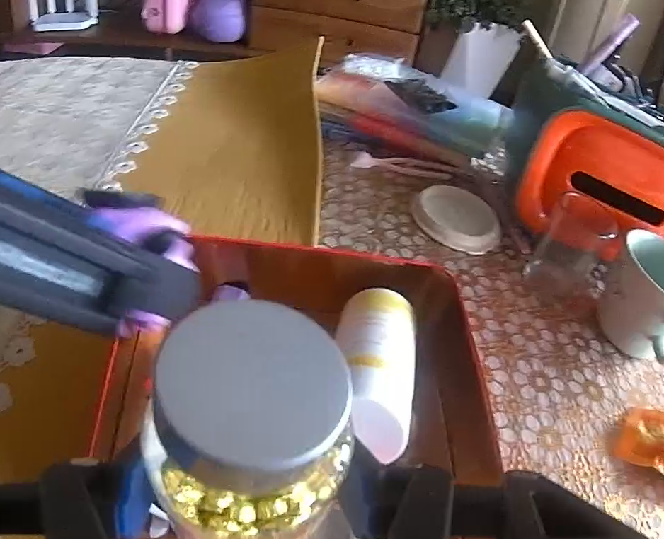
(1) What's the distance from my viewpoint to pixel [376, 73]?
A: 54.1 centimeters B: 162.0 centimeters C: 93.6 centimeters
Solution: A
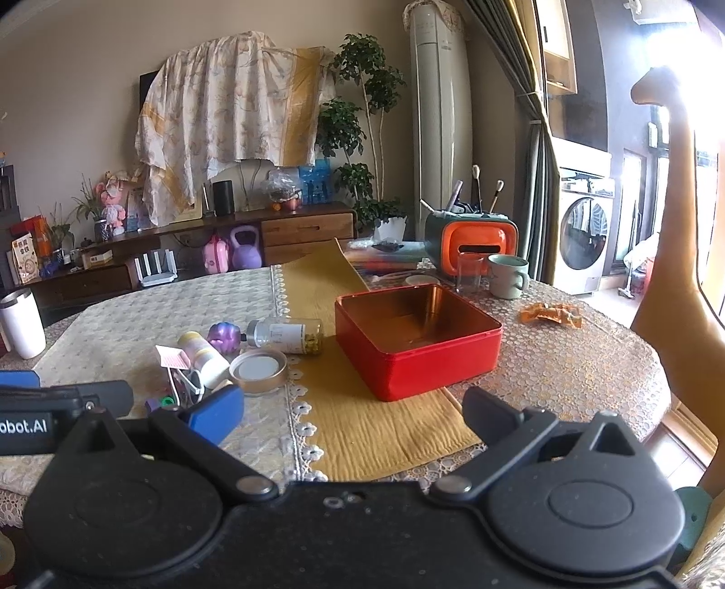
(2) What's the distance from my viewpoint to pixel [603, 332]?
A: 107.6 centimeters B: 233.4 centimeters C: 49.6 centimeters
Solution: C
